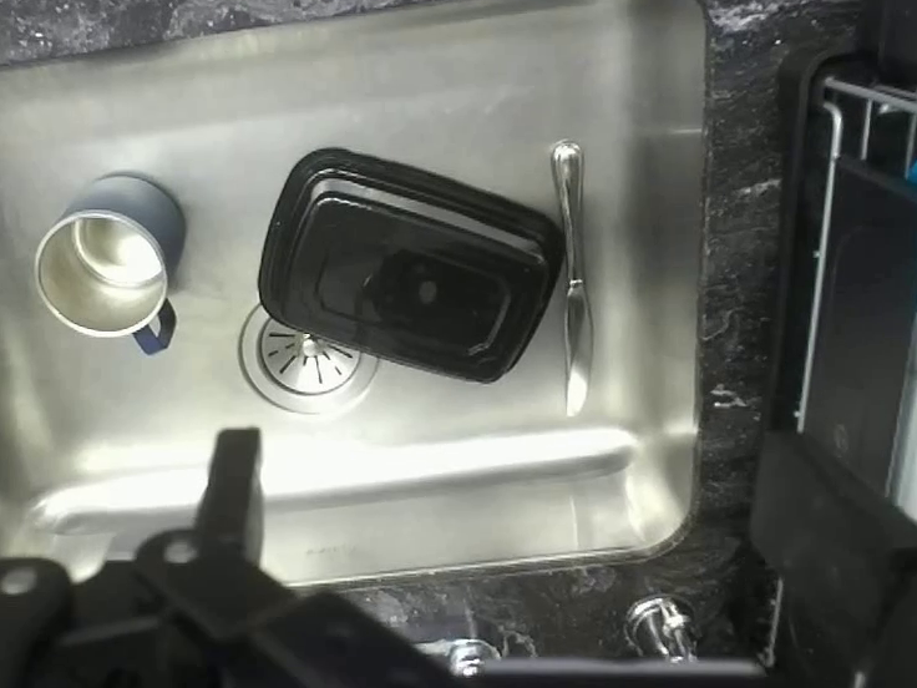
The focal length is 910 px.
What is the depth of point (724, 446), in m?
0.625
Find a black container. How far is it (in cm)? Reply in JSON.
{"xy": [410, 262], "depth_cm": 67.5}
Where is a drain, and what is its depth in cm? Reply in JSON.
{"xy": [310, 374], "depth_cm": 77.6}
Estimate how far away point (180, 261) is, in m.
0.731
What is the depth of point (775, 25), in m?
0.510
